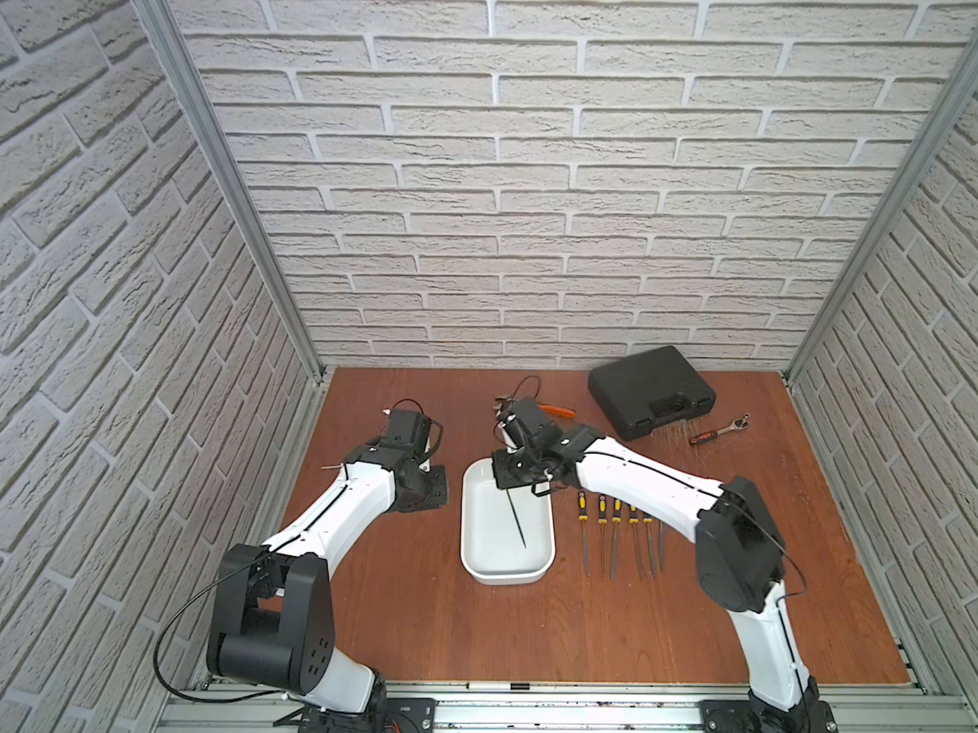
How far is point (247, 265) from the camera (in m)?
0.976
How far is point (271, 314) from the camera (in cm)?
106.8
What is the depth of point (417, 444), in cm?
74.0
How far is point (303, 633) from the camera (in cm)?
43.9
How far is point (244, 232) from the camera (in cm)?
95.3
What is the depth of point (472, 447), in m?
1.086
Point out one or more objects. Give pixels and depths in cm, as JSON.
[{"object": "yellow black file seven", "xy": [582, 500], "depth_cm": 99.3}, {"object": "yellow black file six", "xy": [602, 512], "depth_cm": 98.3}, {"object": "black plastic tool case", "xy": [640, 393], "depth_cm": 112.7}, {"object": "red handled ratchet wrench", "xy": [705, 437], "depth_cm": 109.8}]
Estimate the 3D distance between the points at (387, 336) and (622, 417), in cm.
58.5
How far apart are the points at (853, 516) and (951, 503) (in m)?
0.257
